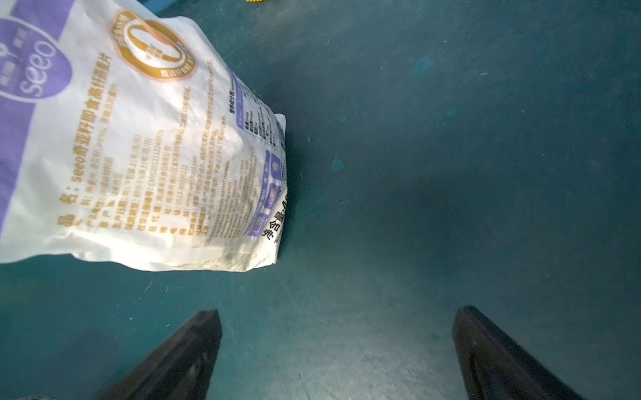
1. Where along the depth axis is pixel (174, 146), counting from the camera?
143 millimetres.
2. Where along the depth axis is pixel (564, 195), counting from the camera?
169 millimetres.
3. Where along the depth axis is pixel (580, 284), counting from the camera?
156 millimetres.
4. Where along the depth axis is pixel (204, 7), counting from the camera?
397 millimetres.
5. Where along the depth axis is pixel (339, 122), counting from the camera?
251 millimetres.
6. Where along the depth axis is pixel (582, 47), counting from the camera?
184 millimetres.
